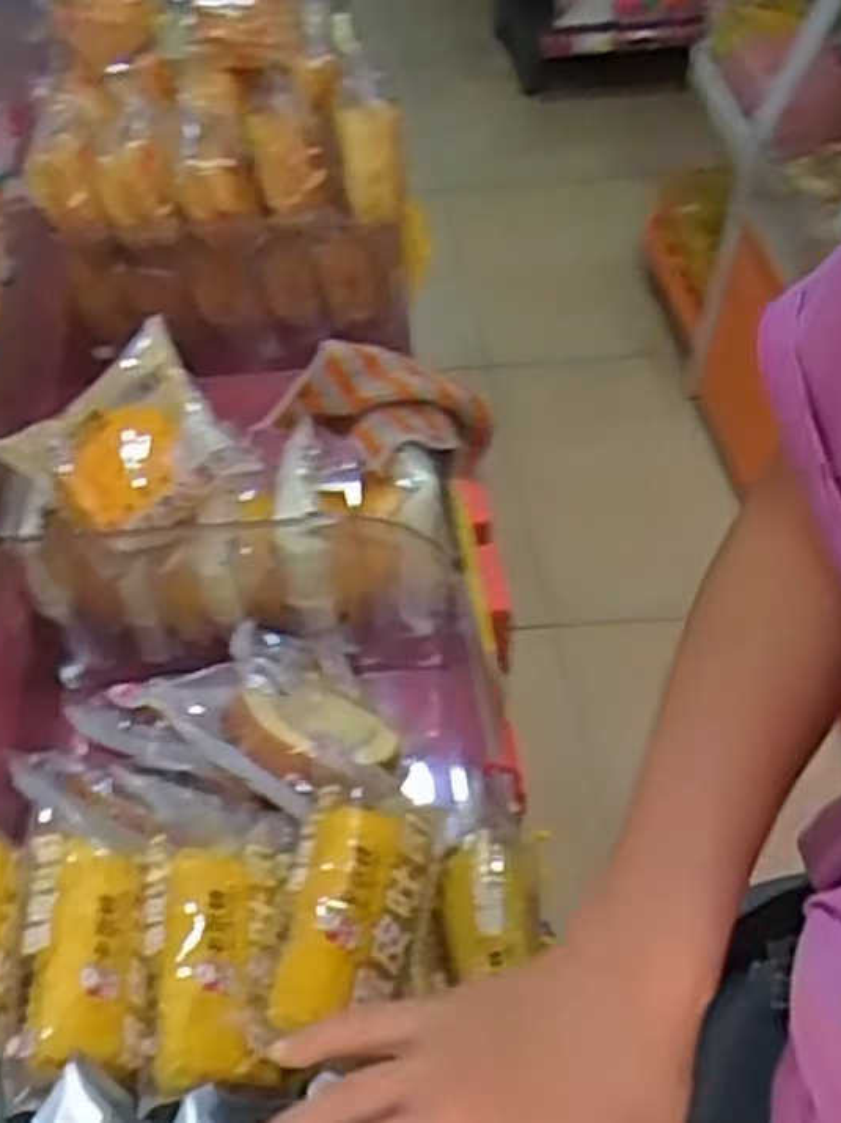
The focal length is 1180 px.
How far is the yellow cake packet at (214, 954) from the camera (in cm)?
51.0
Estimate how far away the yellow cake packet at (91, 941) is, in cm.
50.5
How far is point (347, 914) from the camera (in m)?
0.49
